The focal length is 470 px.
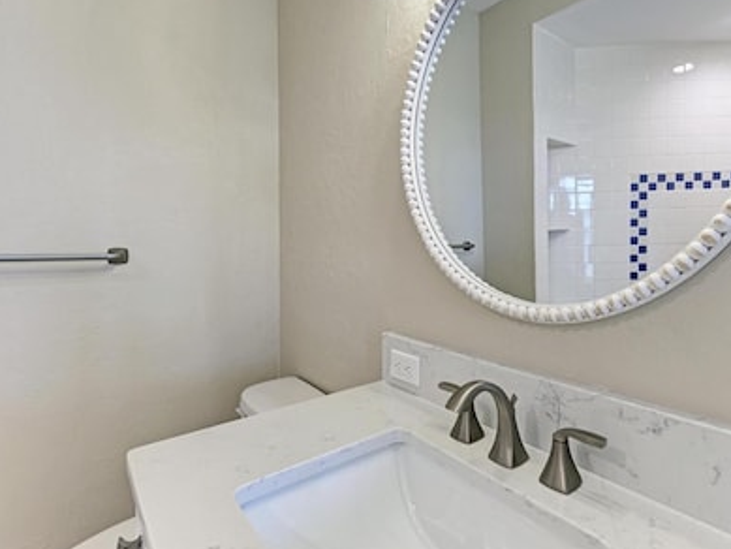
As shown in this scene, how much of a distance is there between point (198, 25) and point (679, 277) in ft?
4.69

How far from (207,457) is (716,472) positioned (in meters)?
0.70

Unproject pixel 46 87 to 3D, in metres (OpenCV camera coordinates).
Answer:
(-0.74, -0.45, 1.24)

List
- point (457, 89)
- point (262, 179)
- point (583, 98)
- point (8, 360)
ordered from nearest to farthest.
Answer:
point (583, 98) → point (457, 89) → point (8, 360) → point (262, 179)

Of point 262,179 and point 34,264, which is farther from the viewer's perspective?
point 262,179

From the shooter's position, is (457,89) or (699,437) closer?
(699,437)

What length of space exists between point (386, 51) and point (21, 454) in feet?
4.19

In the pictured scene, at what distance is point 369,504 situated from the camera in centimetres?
79

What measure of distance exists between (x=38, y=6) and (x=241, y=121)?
508 millimetres

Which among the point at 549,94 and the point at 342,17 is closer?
the point at 549,94

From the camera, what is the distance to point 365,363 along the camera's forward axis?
118cm

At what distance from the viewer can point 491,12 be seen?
2.58ft

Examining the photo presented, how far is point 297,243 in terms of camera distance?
4.82ft

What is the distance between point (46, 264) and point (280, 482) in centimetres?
90

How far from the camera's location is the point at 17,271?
1254mm

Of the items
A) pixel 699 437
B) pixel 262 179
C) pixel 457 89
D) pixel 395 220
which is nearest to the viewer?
pixel 699 437

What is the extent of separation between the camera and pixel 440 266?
0.89 metres

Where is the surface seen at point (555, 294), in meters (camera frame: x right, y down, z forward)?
(0.30, 0.03, 0.69)

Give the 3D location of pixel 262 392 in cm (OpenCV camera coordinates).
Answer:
(-27, 32, 141)

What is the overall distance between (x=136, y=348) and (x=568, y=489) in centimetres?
118

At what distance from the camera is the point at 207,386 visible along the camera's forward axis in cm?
152

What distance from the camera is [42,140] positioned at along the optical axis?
49.1 inches

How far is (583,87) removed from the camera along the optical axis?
629 mm
